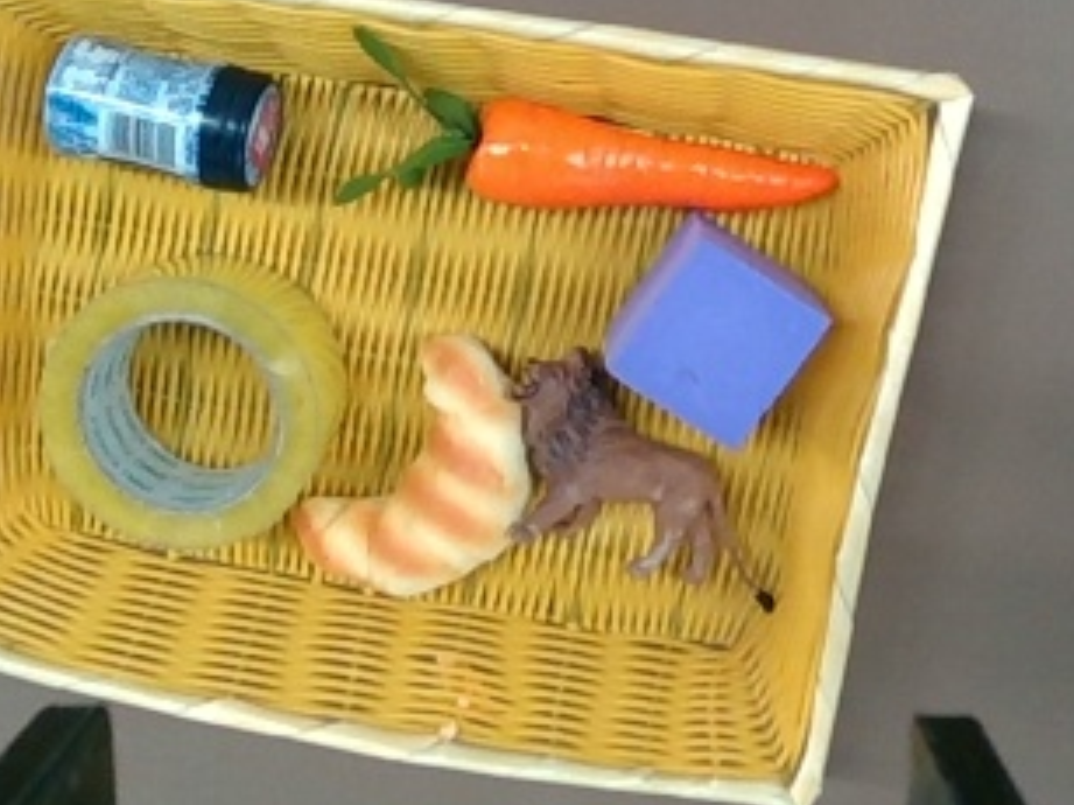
To slip past the tape @ (166,502) without contact, should the gripper travel along the right or left part of the frame? right
Would the gripper need to open wider for the tape @ (166,502) than for the yellow basket @ (554,666)? no
